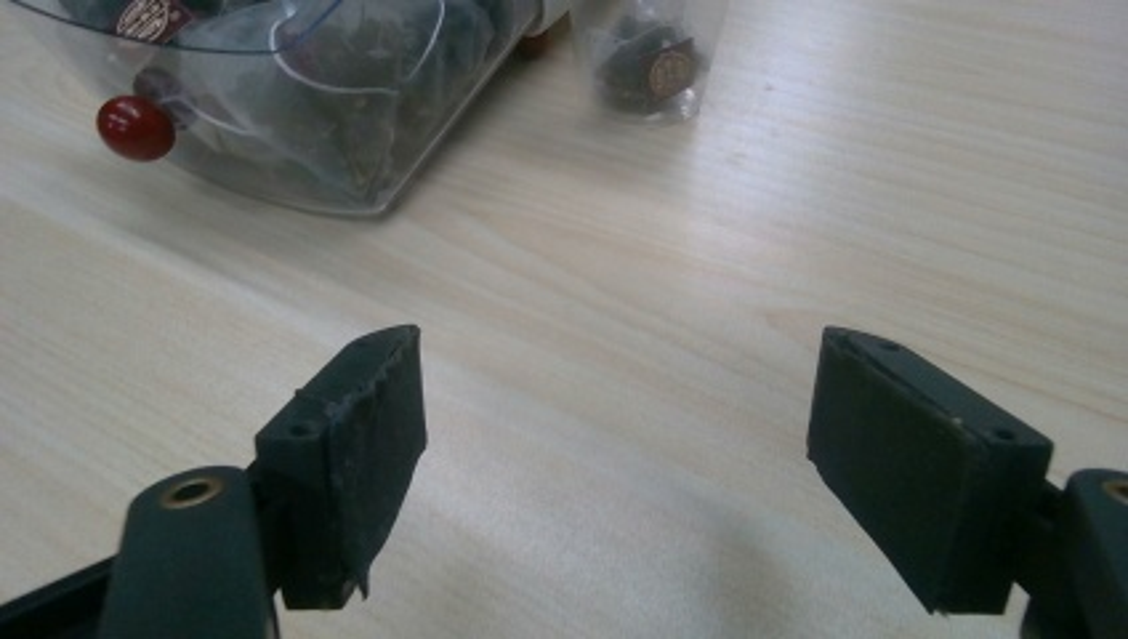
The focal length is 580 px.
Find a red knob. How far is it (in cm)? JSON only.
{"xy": [134, 123], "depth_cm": 15.4}
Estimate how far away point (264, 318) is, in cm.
15.8
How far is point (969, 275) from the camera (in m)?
0.169
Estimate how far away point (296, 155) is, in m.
0.158
